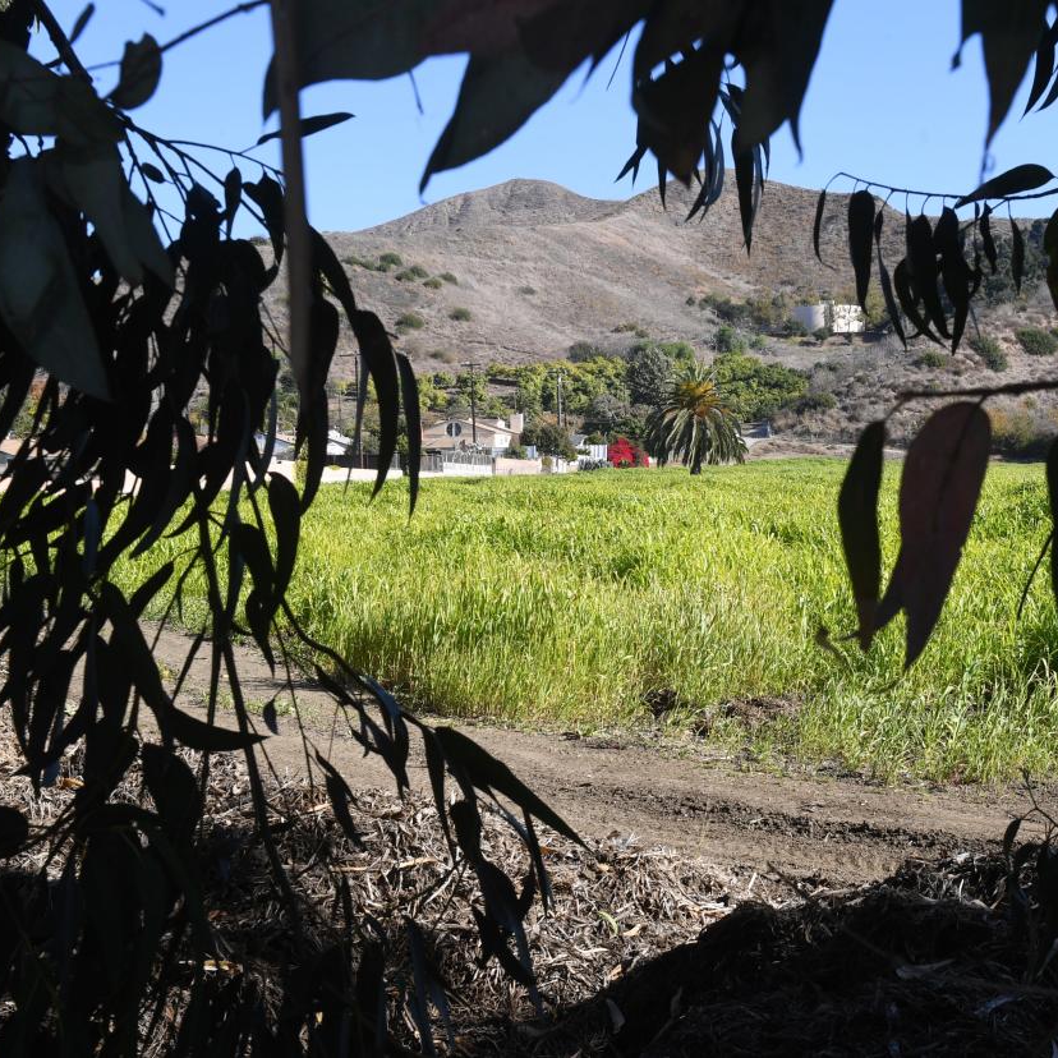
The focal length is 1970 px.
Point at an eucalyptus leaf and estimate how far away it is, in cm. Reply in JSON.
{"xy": [40, 283], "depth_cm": 113.4}
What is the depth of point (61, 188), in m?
1.22
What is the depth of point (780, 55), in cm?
97.9
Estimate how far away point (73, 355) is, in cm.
112.9
